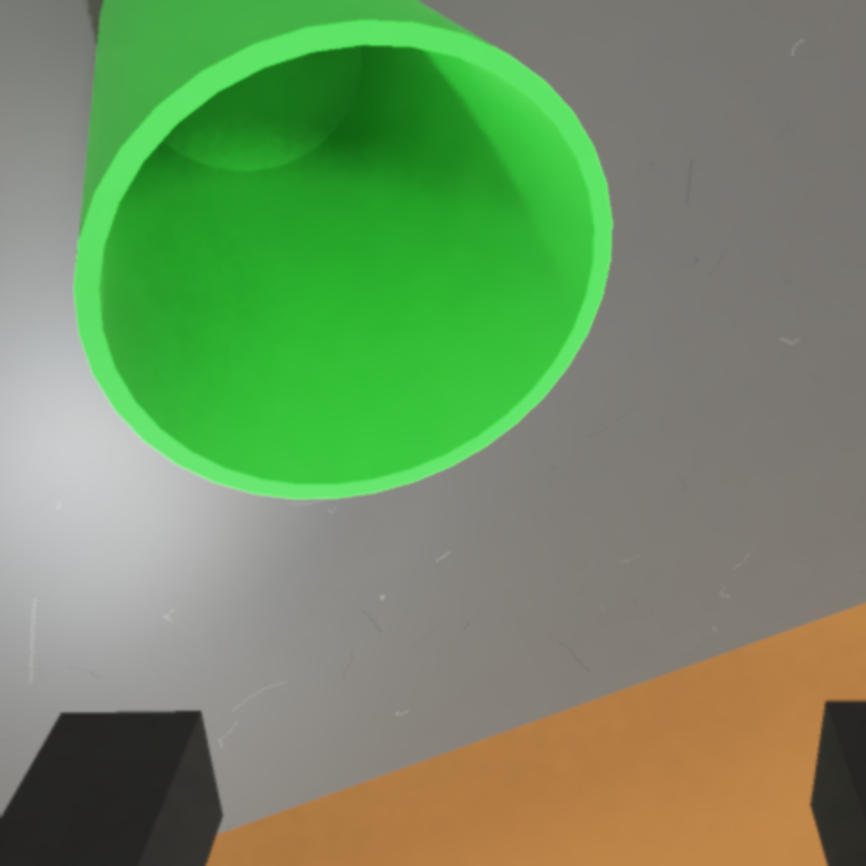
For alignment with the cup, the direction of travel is left.
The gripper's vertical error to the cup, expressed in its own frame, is one centimetre up.
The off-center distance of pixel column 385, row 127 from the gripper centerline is three centimetres to the left.
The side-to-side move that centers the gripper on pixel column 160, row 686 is twelve centimetres to the left.
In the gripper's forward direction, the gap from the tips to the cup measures fourteen centimetres.
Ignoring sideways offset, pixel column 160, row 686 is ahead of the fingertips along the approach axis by eighteen centimetres.
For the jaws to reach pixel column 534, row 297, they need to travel zero centimetres to the right, one centimetre up and ten centimetres forward.
